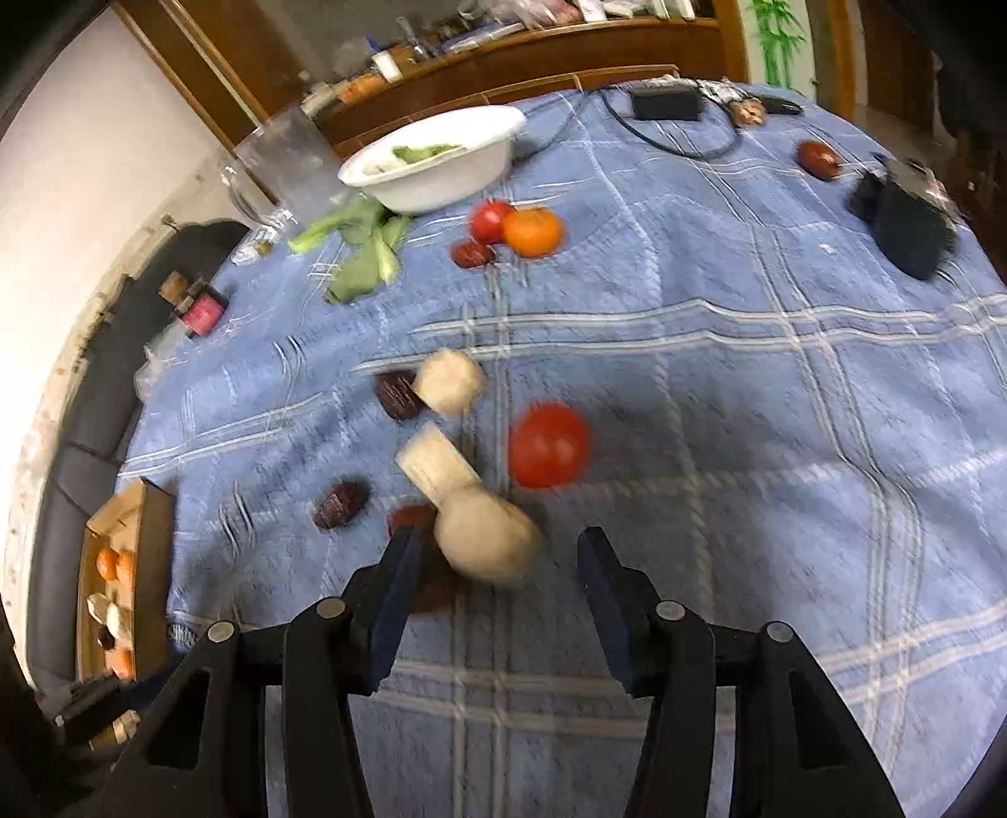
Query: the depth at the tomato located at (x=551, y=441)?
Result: 12.6 centimetres
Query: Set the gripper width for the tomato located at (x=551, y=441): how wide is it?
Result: 2.7 centimetres
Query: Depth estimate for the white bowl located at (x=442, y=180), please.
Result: 22.7 centimetres
